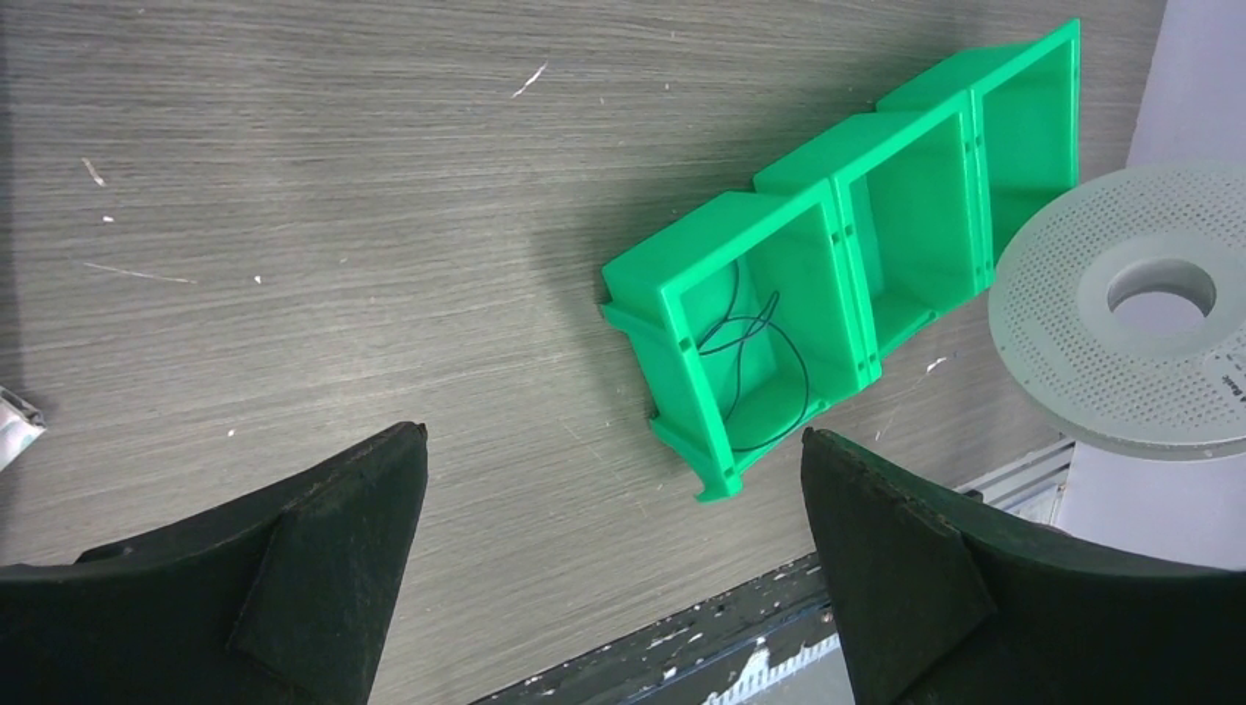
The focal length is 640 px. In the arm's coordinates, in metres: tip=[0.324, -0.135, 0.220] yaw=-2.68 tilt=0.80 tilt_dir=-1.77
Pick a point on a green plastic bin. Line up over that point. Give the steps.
Green plastic bin: pixel (750, 395)
Spot straight below the gripper: (401, 299)
Gap right in the picture ≈ 0.231 m
Gap up in the picture ≈ -0.090 m
Picture right, in the arm's axes = (cos(yaw), sin(yaw)) = (cos(-2.68), sin(-2.68)) = (-0.895, -0.445)
Picture up, in the arm's axes = (-sin(yaw), cos(yaw)) = (0.445, -0.895)
Move = gap right · picture right + gap up · picture up = 0.231 · (-0.895, -0.445) + (-0.090) · (0.445, -0.895) = (-0.247, -0.022) m
New position = tip + move = (0.324, -0.135) + (-0.247, -0.022) = (0.077, -0.157) m
Distance to move = √((-0.247)² + (-0.022)²) = 0.248 m
Lined up already (within 0.02 m)? 0.248 ≥ 0.02, so no
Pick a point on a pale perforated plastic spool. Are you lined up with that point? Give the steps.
Pale perforated plastic spool: pixel (1139, 389)
Spot straight below the gripper: (401, 299)
Gap right in the picture ≈ 0.403 m
Gap up in the picture ≈ -0.070 m
Picture right, in the arm's axes = (cos(yaw), sin(yaw)) = (cos(-2.68), sin(-2.68)) = (-0.895, -0.445)
Picture up, in the arm's axes = (-sin(yaw), cos(yaw)) = (0.445, -0.895)
Move = gap right · picture right + gap up · picture up = 0.403 · (-0.895, -0.445) + (-0.070) · (0.445, -0.895) = (-0.392, -0.117) m
New position = tip + move = (0.324, -0.135) + (-0.392, -0.117) = (-0.068, -0.252) m
Distance to move = √((-0.392)² + (-0.117)²) = 0.409 m
Lined up (within 0.02 m)? 0.409 ≥ 0.02, so no
